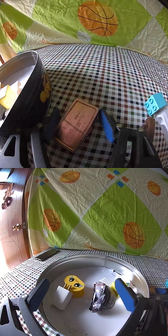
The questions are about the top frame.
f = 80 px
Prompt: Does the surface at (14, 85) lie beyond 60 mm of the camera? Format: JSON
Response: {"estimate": true}

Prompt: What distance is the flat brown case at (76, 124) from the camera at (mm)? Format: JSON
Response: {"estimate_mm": 94}

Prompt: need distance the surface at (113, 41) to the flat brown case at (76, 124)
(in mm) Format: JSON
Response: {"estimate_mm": 338}

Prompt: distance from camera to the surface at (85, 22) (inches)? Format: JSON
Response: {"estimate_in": 9.6}

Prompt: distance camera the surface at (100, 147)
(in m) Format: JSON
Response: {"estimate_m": 0.084}

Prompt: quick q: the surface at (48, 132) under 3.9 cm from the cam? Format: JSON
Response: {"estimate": false}

